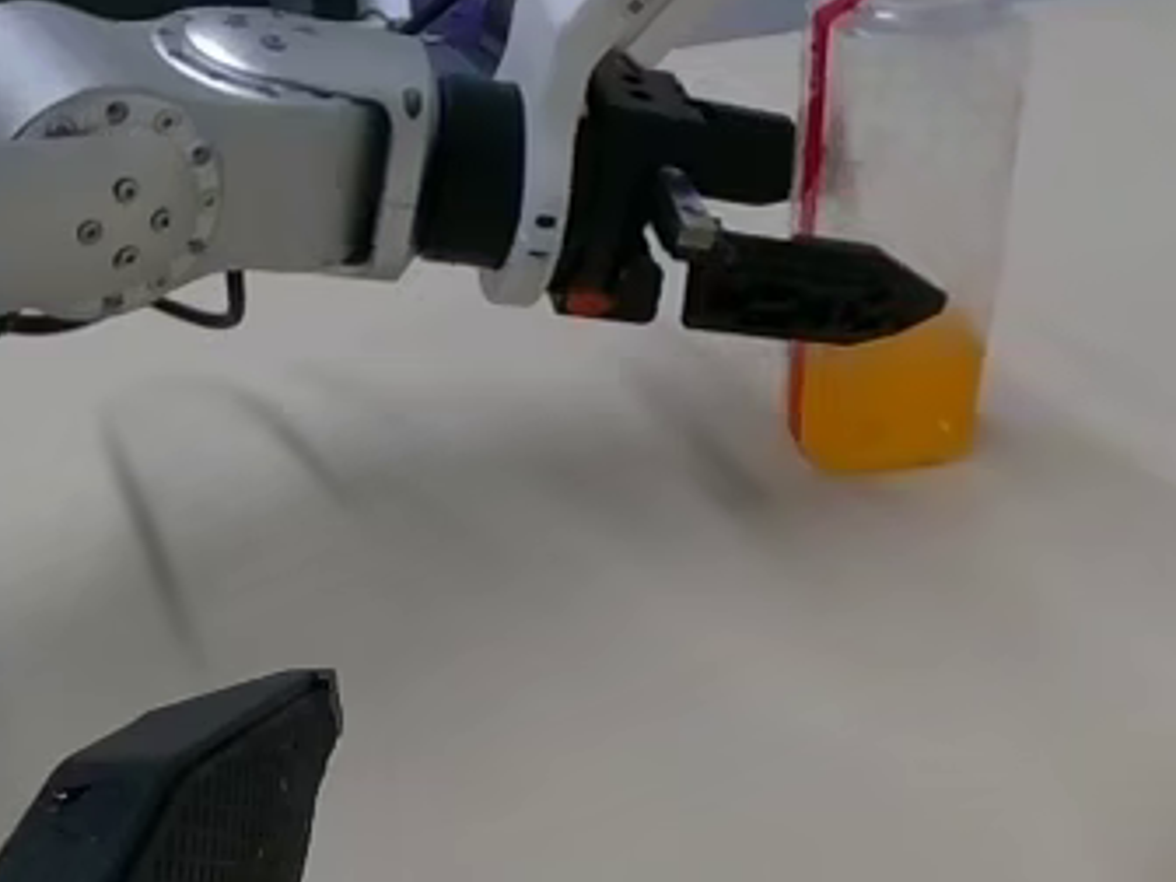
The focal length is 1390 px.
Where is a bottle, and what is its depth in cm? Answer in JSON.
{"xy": [915, 57], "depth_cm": 35.1}
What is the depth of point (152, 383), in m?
0.462
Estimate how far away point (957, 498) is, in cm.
41.0
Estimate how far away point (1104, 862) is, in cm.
29.8
